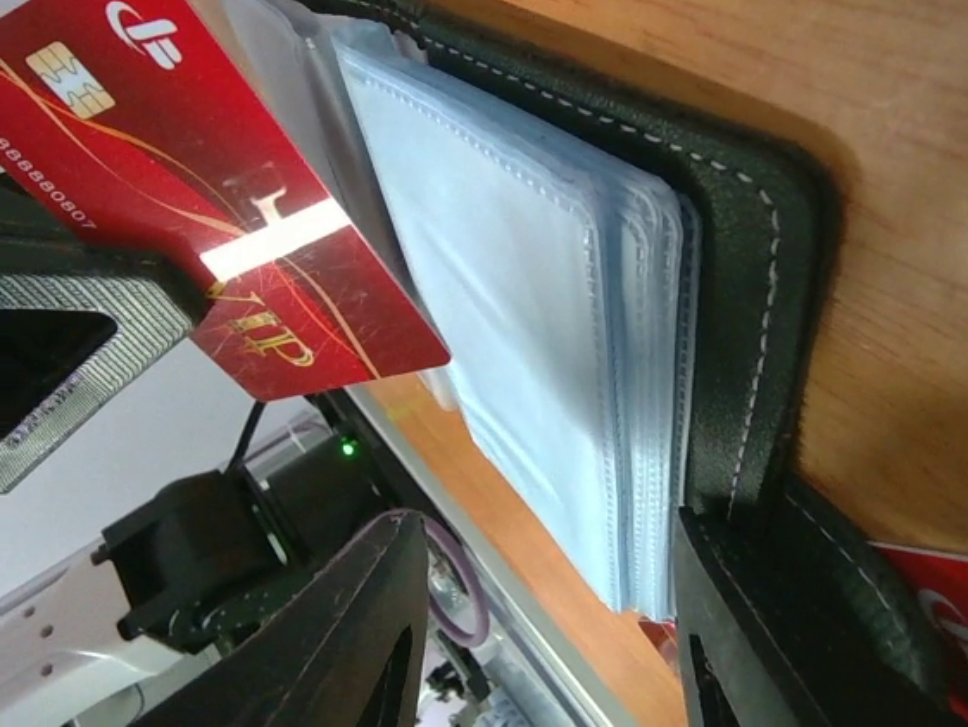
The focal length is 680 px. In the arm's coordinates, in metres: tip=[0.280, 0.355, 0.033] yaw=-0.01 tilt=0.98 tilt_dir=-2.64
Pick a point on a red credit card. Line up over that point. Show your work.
Red credit card: pixel (135, 130)
Where the gripper would land: (606, 507)
Offset right in the image ≈ -0.085 m
Offset up in the image ≈ 0.030 m
Image right, in the arm's axes = (cos(yaw), sin(yaw)) = (cos(-0.01), sin(-0.01)) = (1.000, -0.010)
Image up, in the arm's axes = (-sin(yaw), cos(yaw)) = (0.010, 1.000)
Move = offset right × image right + offset up × image up = -0.085 × (1.000, -0.010) + 0.030 × (0.010, 1.000) = (-0.085, 0.031) m
New position = tip + move = (0.280, 0.355) + (-0.085, 0.031) = (0.195, 0.386) m
Length of the move = √((-0.085)² + 0.031²) = 0.090 m
Lined up already (within 0.02 m)? 0.090 ≥ 0.02, so no
